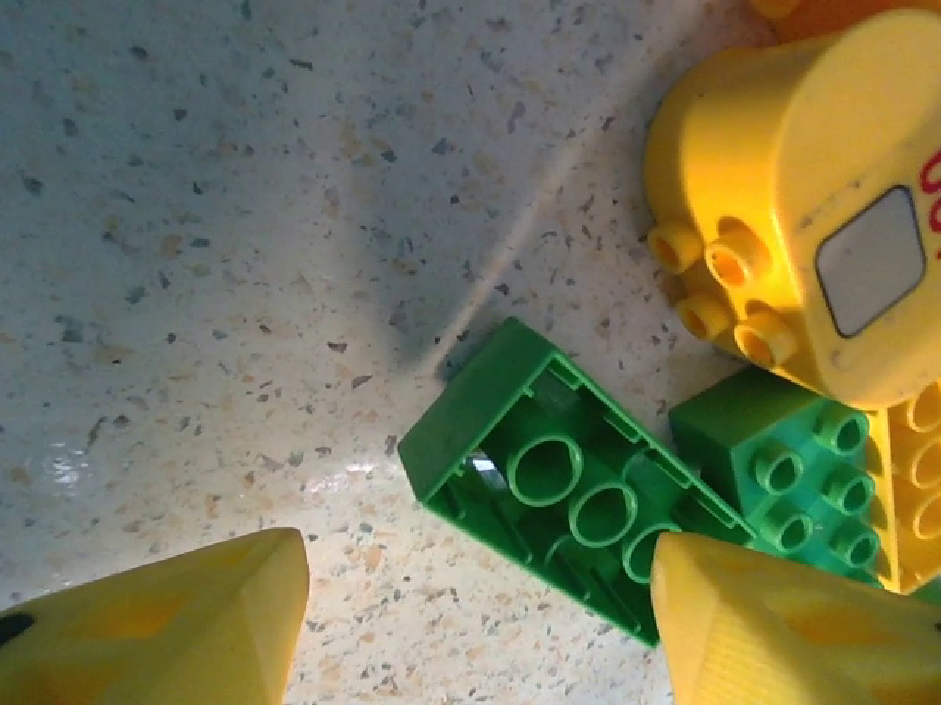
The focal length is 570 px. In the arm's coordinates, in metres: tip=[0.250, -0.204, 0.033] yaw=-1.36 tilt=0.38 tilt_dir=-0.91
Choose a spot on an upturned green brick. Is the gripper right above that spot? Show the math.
Upturned green brick: at (559, 479)
Spot straight below the gripper: (478, 561)
Error right in the image ≈ 0.016 m
Error up in the image ≈ 0.011 m
Image right, in the arm's axes = (cos(yaw), sin(yaw)) = (cos(-1.36), sin(-1.36)) = (0.209, -0.978)
Image up, in the arm's axes = (-sin(yaw), cos(yaw)) = (0.978, 0.209)
Move = error right × image right + error up × image up = 0.016 × (0.209, -0.978) + 0.011 × (0.978, 0.209) = (0.014, -0.013) m
Target = tip + move = (0.250, -0.204) + (0.014, -0.013) = (0.264, -0.217) m
Distance to move = √(0.014² + (-0.013)²) = 0.019 m
Lined up (within 0.02 m)? 0.019 < 0.02, so yes
